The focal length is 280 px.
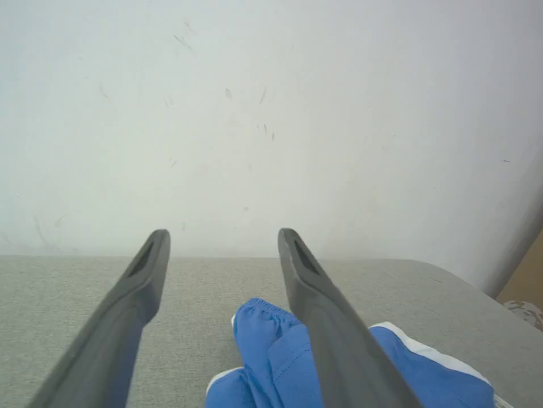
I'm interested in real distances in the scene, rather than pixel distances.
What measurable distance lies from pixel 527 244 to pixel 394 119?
728 mm

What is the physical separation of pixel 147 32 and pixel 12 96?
0.751ft

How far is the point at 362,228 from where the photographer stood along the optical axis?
2.284ft

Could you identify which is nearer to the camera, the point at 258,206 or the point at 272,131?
the point at 272,131

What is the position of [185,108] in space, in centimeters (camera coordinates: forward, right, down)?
(46.6, -14.6, -16.3)

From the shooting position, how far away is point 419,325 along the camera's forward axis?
0.38 meters

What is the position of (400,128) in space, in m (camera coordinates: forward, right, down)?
(0.624, 0.269, -0.159)

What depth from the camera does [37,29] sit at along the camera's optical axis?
1.170ft

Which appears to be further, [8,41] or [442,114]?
[442,114]

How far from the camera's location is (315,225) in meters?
0.65

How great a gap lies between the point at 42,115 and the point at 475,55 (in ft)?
2.72

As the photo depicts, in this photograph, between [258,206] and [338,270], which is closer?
[338,270]

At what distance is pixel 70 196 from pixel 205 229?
0.840 feet

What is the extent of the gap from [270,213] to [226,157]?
157 millimetres

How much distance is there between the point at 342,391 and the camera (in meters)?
0.06

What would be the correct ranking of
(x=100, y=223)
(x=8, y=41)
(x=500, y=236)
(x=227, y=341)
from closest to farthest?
(x=227, y=341)
(x=8, y=41)
(x=100, y=223)
(x=500, y=236)

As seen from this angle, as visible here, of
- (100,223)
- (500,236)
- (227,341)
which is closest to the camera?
(227,341)

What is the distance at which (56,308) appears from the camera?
26.1 centimetres

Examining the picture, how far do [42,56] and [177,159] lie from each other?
249 mm

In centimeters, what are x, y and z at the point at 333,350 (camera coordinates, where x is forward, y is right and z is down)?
(6.5, 1.4, 3.4)

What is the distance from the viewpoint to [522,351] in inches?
15.29

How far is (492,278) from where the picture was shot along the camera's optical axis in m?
0.96

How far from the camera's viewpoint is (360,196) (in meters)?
0.66
